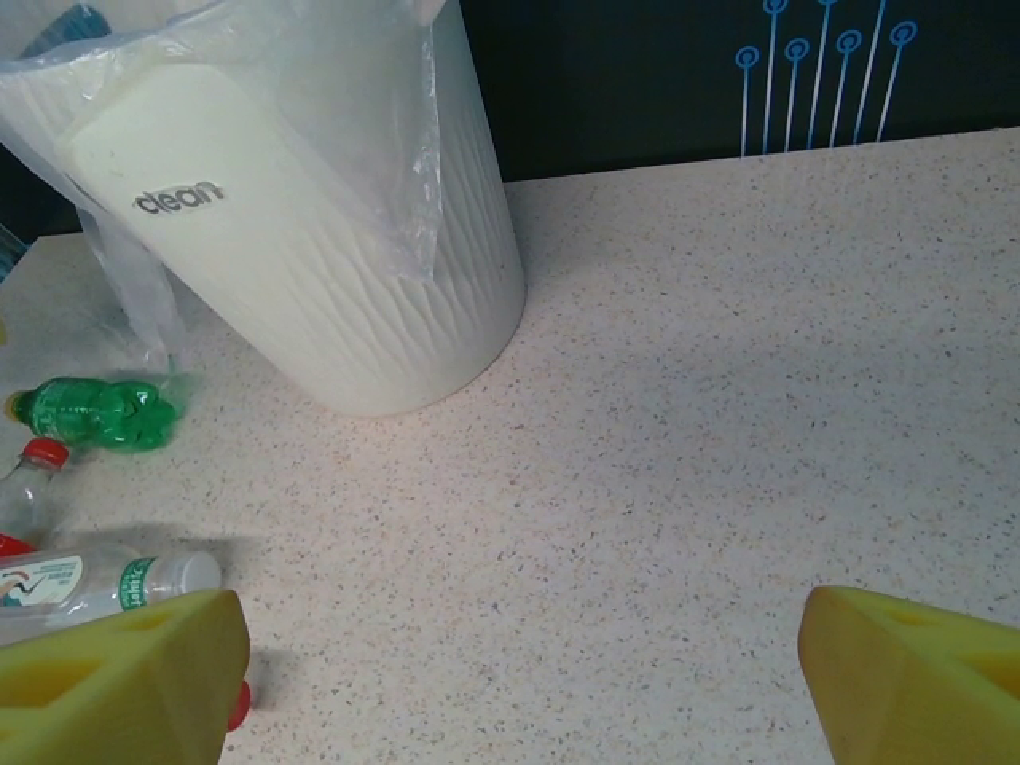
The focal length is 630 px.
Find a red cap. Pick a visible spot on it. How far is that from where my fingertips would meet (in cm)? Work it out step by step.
Where the fingertips would meet: pixel (521, 620), depth ≈ 9.3 cm
Red cap: pixel (43, 450), depth ≈ 51.0 cm
Forward = object depth − fingertip depth = 51.0 − 9.3 = 41.7 cm
Right of the fingertips ≈ -38.9 cm
Down from the fingertips ≈ 1.6 cm
Distance = √(forward² + right² + down²) = √(41.7² + (-38.9)² + 1.6²) = 57.0 cm
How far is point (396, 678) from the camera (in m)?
0.374
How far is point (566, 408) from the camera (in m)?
0.453
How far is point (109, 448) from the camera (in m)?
0.534
